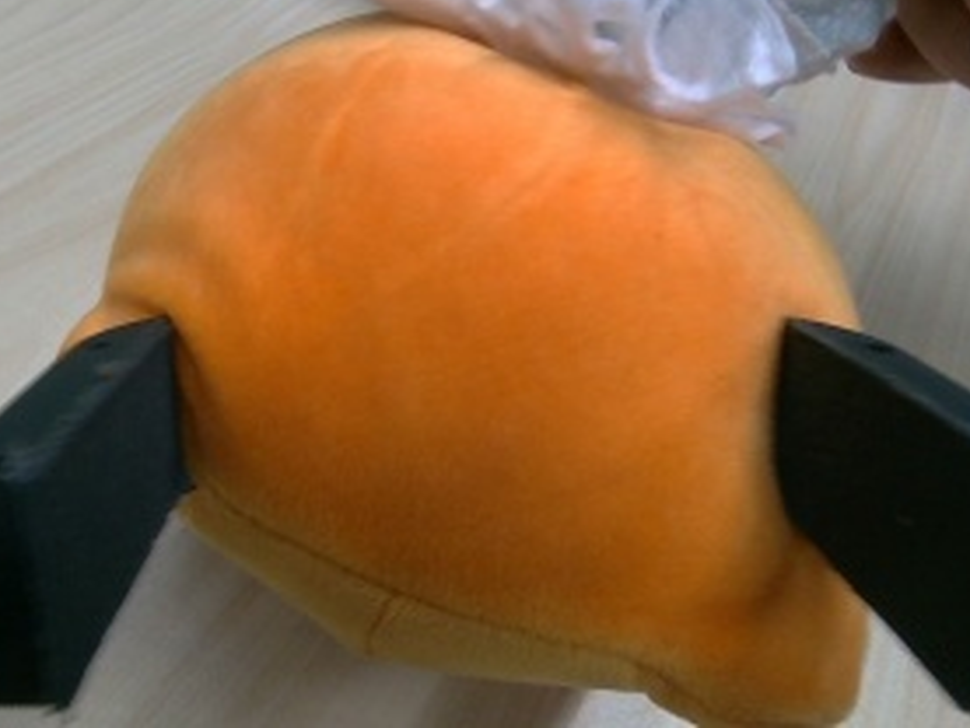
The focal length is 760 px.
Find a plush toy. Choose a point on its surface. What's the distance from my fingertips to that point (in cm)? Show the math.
Where the fingertips would meet: at (470, 358), depth ~ 11.4 cm
Plush toy: at (474, 267), depth ~ 8.4 cm
Ahead = object depth - fingertip depth = 8.4 - 11.4 = -3.0 cm
Right of the fingertips ~ -0.2 cm
Down from the fingertips ~ -1.2 cm
Straight-line distance = sqrt(ahead**2 + right**2 + down**2) = sqrt((-3.0)**2 + (-0.2)**2 + (-1.2)**2) = 3.2 cm
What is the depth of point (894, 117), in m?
0.326
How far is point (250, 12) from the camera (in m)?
0.316
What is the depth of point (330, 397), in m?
0.087
